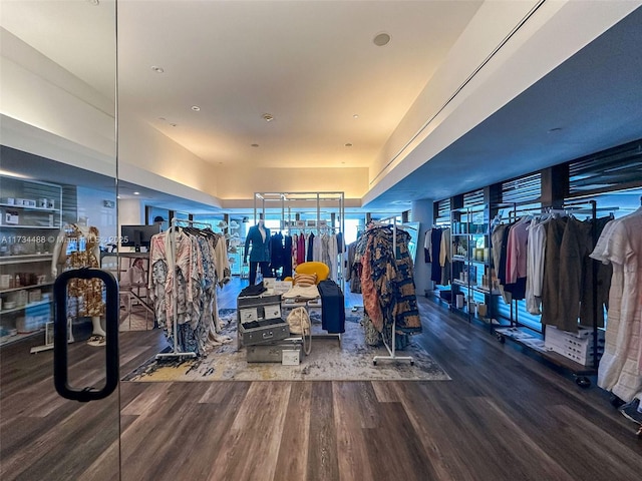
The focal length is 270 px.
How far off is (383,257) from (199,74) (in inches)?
130

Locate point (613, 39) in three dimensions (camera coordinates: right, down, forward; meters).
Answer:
(1.36, -0.93, 1.27)

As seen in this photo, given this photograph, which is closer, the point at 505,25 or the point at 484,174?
the point at 505,25

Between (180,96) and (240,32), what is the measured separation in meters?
1.86

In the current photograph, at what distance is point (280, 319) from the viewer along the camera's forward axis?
137 inches

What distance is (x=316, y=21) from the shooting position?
2662 mm

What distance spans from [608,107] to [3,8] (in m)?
3.52

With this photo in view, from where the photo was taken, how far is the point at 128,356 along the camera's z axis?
11.6 feet

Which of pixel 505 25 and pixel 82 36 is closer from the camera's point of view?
pixel 82 36

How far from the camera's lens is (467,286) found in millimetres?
4840

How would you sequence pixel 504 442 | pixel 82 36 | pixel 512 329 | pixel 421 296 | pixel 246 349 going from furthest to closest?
pixel 421 296 > pixel 512 329 > pixel 246 349 > pixel 504 442 > pixel 82 36

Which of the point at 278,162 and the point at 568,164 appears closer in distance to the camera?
the point at 568,164

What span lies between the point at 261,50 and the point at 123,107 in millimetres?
2911

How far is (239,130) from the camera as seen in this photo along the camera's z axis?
17.9 feet

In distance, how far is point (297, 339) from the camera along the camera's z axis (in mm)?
3273

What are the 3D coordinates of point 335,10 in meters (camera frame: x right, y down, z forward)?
(0.13, -2.13, 2.53)

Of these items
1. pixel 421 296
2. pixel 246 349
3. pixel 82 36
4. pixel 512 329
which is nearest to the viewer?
pixel 82 36

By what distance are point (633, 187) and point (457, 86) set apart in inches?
78.1

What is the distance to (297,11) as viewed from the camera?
2.54 metres

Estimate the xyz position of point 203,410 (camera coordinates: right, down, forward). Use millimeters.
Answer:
(-1038, 1498, 2410)

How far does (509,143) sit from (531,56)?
3.67ft

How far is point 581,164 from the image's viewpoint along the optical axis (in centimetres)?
327

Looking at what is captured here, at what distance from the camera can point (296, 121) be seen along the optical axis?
4984 mm
